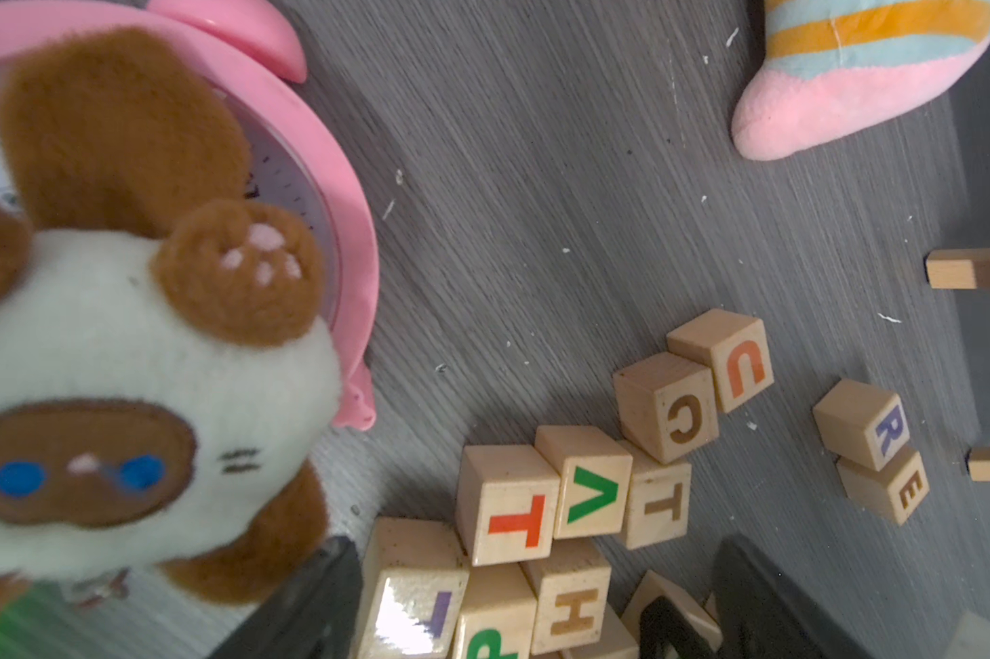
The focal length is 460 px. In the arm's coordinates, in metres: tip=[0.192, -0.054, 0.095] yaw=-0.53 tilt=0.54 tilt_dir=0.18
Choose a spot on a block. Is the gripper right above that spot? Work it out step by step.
Block: at (509, 483)
Where the gripper would land: (434, 424)
Offset right in the picture ~ 0.018 m
Offset up in the picture ~ -0.013 m
Picture right, in the arm's axes = (cos(yaw), sin(yaw)) = (cos(-0.53), sin(-0.53)) = (0.863, -0.506)
Picture up, in the arm's axes = (-sin(yaw), cos(yaw)) = (0.506, 0.863)
Move = offset right * picture right + offset up * picture up = 0.018 * (0.863, -0.506) + (-0.013) * (0.506, 0.863) = (0.009, -0.020) m
Goal = tip + move = (0.192, -0.054) + (0.009, -0.020) = (0.201, -0.074) m
Distance to move = sqrt(0.009**2 + (-0.020)**2) = 0.022 m
Lined up (within 0.02 m)? 0.022 >= 0.02, so no
